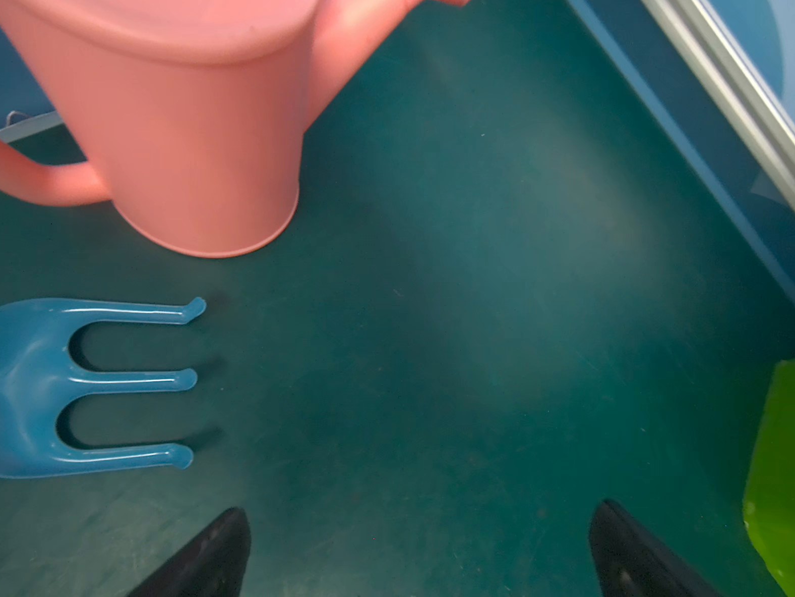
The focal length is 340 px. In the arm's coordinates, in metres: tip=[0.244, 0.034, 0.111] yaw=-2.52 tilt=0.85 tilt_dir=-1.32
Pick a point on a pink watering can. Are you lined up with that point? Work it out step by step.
Pink watering can: at (186, 83)
Spot straight below the gripper: (339, 478)
Offset right in the picture ~ -0.072 m
Offset up in the picture ~ 0.107 m
Picture right, in the arm's axes = (cos(yaw), sin(yaw)) = (cos(-2.52), sin(-2.52)) = (-0.813, -0.582)
Picture up, in the arm's axes = (-sin(yaw), cos(yaw)) = (0.582, -0.813)
Move = offset right * picture right + offset up * picture up = -0.072 * (-0.813, -0.582) + 0.107 * (0.582, -0.813) = (0.121, -0.045) m
Target = tip + move = (0.244, 0.034) + (0.121, -0.045) = (0.365, -0.011) m
Distance to move = sqrt(0.121**2 + (-0.045)**2) = 0.129 m
Lined up (within 0.02 m)? 0.129 >= 0.02, so no
